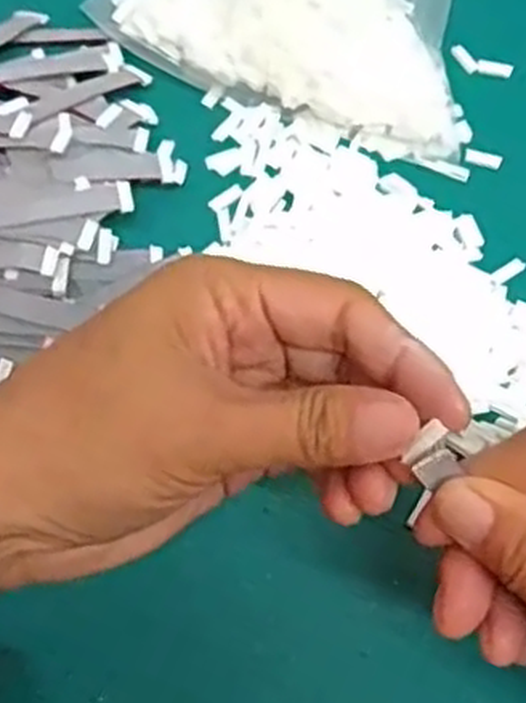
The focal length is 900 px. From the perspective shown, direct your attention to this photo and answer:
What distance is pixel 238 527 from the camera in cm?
29.5

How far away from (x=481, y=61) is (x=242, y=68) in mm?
101

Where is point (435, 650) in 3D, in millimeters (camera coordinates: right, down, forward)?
(57, 98, 290)

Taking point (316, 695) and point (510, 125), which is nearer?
point (316, 695)

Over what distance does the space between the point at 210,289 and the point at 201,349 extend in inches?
0.63

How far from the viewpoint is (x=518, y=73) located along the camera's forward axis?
0.374 metres

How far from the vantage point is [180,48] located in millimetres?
362

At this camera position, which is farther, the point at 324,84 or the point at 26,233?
the point at 324,84

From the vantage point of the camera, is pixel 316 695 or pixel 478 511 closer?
pixel 478 511

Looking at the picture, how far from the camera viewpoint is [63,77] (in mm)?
360

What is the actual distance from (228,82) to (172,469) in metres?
0.201

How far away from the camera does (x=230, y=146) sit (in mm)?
358

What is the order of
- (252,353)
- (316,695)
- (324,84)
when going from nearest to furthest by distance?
(252,353)
(316,695)
(324,84)

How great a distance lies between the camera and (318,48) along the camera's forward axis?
348mm

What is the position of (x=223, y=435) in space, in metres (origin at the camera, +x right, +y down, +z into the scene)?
(-0.009, 0.020, 0.214)

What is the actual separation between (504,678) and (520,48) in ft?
0.835

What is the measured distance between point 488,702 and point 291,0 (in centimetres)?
27.1

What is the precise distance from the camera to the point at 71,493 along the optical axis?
0.701 feet

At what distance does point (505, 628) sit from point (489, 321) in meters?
0.123

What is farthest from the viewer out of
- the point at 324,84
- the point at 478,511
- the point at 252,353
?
the point at 324,84

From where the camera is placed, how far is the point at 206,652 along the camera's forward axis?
11.56 inches

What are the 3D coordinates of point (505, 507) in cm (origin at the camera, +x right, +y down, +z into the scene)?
(5.8, 3.7, 20.9)

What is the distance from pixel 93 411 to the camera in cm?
21.3
